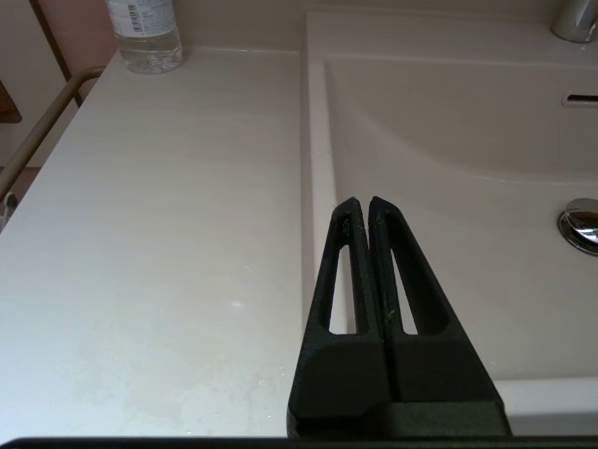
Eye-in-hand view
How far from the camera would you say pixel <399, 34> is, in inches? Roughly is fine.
17 inches

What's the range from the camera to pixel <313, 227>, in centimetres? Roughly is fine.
25 centimetres

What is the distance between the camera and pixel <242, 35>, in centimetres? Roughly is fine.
52 centimetres

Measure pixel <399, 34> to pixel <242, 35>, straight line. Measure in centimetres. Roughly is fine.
20 centimetres

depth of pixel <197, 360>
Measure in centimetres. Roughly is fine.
25 centimetres

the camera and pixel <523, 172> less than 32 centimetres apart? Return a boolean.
false

